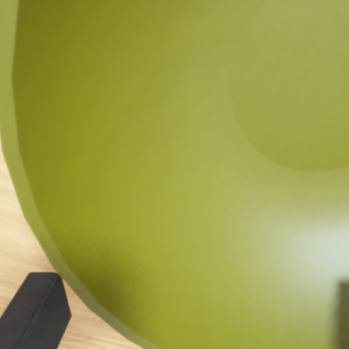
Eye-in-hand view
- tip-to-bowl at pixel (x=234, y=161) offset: 0.002 m right, 0.028 m up and 0.035 m forward
